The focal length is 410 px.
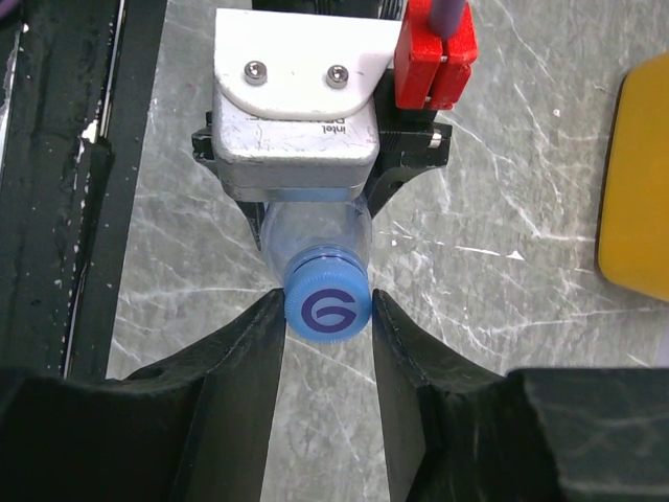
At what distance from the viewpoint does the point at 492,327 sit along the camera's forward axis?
0.493 m

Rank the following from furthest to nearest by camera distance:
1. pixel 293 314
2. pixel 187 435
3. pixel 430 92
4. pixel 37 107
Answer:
pixel 37 107
pixel 293 314
pixel 430 92
pixel 187 435

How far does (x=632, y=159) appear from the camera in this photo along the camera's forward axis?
1.562 feet

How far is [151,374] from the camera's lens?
75 mm

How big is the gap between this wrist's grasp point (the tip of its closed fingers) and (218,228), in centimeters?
26.3

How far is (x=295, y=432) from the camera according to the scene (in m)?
0.430

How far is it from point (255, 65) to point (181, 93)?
30.6 centimetres

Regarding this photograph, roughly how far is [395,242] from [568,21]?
335 mm

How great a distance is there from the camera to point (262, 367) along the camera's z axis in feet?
0.354

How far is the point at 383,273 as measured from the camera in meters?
0.441

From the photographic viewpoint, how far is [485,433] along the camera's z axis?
3.8 centimetres

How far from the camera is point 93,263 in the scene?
36.1cm

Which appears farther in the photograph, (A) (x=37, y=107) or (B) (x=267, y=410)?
(A) (x=37, y=107)

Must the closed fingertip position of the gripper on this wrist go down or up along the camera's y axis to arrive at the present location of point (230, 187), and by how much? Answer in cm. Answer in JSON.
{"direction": "up", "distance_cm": 3.5}

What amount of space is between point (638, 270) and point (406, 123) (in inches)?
19.09

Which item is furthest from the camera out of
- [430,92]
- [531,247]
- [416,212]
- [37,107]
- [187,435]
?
[531,247]

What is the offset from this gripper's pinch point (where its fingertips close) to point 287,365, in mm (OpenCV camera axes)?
(-50, 101, 271)

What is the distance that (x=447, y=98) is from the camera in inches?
3.91

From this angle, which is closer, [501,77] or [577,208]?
[501,77]

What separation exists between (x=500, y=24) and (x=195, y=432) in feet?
1.694

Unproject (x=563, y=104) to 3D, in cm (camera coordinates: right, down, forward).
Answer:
(26.6, -17.4, 48.9)

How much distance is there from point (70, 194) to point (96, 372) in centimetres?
16.1

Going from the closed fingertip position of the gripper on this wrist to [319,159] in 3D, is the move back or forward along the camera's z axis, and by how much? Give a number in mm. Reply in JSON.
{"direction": "back", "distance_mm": 48}

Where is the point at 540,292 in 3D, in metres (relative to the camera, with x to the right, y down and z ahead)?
(0.248, 0.054, 0.510)

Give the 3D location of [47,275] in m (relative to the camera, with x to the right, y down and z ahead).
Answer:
(-0.250, 0.023, 0.345)

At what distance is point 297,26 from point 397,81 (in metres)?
0.030

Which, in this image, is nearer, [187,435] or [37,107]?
[187,435]
